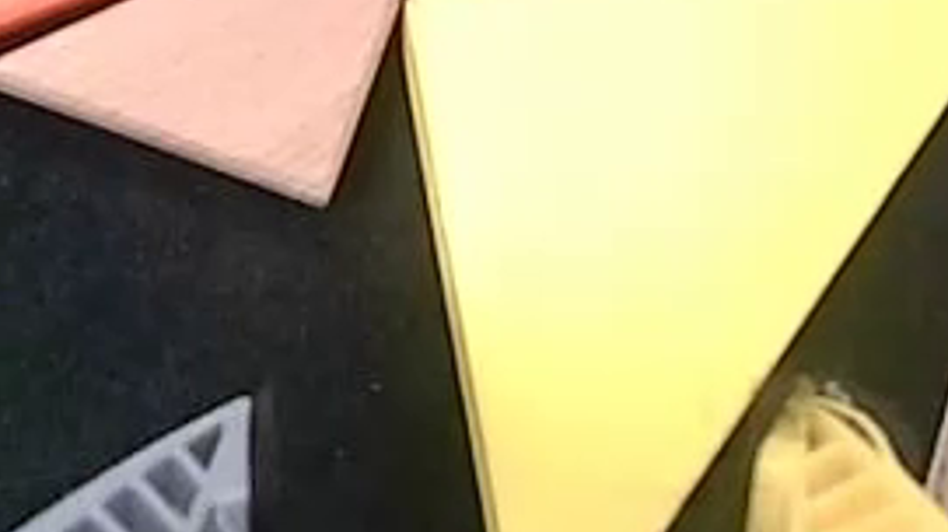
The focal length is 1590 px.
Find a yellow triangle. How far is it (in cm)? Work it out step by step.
Pixel: (669, 138)
Edges: (406, 39), (809, 305)
Span in pixels = √((809 - 406)² + (305 - 39)²) = 483 px
Physical span ≈ 4.5 cm
Distance from the camera = focal length × physical span / span in pixels = 1590 × 4.5 / 483 = 14.8 cm
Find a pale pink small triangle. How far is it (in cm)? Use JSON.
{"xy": [232, 68], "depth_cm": 14.4}
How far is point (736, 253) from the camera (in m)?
0.148
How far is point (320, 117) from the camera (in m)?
0.145
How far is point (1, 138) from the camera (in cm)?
15.0
